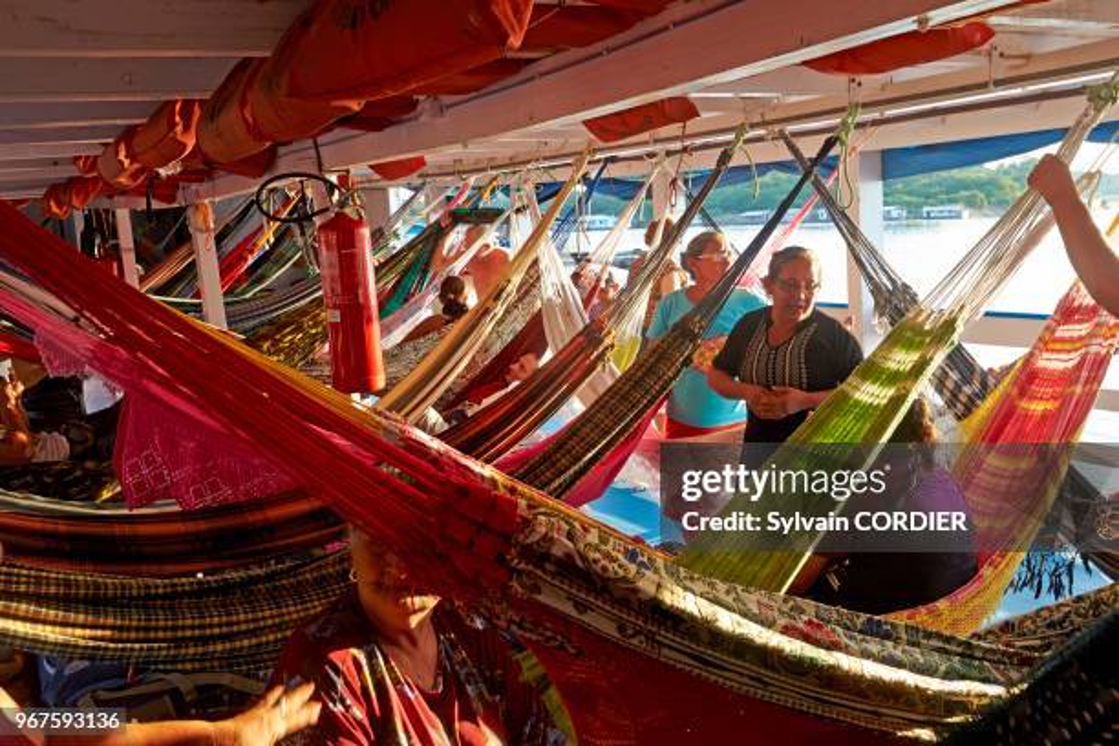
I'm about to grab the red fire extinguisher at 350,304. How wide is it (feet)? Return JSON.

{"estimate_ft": 0.5}

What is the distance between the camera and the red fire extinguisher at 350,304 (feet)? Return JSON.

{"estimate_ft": 15.4}

